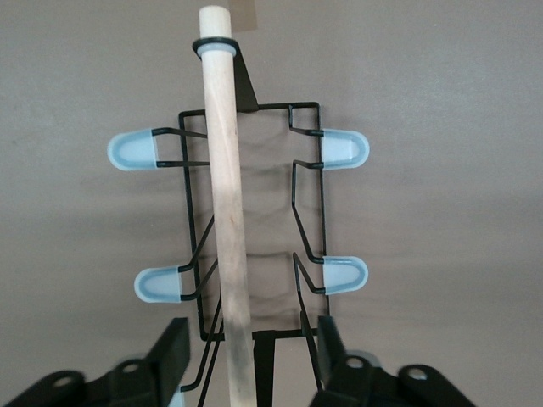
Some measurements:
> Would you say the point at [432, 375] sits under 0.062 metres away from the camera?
no
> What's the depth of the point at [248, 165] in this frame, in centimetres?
31.5
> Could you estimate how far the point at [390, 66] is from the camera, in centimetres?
30.0
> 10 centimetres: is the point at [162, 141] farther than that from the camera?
yes
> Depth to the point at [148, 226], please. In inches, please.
12.8
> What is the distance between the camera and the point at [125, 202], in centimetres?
32.1
